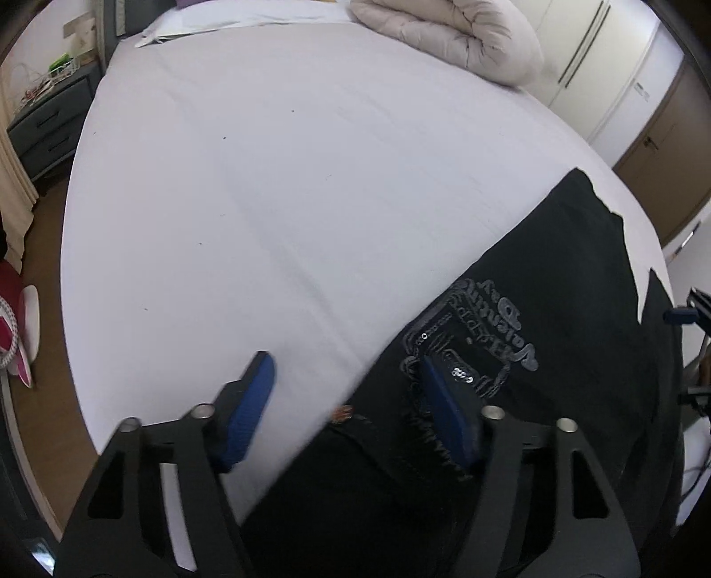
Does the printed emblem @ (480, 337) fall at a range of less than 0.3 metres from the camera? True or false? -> True.
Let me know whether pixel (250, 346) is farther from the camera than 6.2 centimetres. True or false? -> True.
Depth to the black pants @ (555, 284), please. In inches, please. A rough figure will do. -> It's about 7 inches away.
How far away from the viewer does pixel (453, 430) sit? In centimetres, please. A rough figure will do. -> 8 centimetres.
